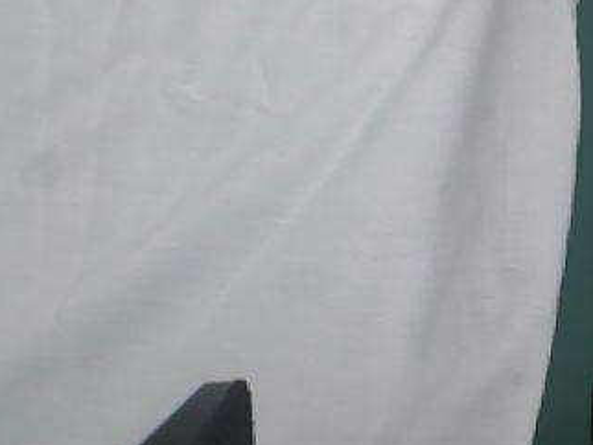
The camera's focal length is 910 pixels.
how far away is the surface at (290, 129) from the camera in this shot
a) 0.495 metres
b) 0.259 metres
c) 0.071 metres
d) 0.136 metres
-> b)
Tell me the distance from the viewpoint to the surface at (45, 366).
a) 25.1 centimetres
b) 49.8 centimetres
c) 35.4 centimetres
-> a)
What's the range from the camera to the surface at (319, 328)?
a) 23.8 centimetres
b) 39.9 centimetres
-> a)
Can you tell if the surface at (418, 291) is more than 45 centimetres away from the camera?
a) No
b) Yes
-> a)
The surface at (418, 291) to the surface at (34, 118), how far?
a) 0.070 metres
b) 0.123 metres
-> b)
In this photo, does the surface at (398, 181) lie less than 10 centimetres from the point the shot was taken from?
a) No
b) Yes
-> a)
